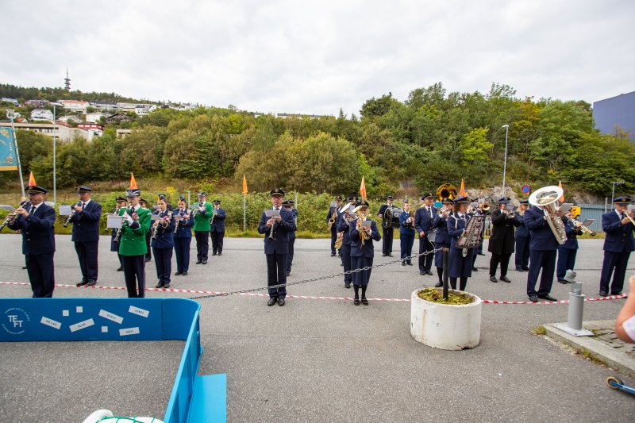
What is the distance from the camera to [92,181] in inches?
2111

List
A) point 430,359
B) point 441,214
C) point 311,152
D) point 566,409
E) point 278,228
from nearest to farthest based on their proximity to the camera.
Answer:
1. point 566,409
2. point 430,359
3. point 278,228
4. point 441,214
5. point 311,152

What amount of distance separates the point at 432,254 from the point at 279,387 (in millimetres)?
7383

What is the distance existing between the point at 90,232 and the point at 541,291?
10.2 m

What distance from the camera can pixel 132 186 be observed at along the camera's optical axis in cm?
1773

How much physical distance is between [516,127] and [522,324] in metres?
57.5

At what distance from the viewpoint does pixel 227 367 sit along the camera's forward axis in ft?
13.8

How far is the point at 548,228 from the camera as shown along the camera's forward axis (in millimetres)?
6785

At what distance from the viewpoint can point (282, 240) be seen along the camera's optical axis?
6684 mm

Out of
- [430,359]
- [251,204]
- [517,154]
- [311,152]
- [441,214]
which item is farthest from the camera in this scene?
[517,154]

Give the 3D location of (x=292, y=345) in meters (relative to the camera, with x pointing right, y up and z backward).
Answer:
(-0.36, -1.93, -4.82)

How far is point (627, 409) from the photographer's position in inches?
135

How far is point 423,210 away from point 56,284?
32.3 feet

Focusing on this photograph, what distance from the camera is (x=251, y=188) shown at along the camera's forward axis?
4459 cm

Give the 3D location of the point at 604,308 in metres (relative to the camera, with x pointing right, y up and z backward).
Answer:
(5.66, -1.91, -6.61)

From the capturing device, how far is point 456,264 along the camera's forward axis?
21.7ft

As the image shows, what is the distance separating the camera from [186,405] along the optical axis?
3150mm

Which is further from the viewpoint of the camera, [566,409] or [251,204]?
[251,204]

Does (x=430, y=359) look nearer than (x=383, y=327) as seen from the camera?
Yes

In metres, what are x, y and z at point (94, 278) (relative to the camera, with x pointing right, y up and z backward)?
(-5.45, -1.62, -8.16)

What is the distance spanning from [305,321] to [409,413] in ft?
8.83

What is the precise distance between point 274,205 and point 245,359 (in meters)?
3.26

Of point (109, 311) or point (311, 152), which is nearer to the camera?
point (109, 311)
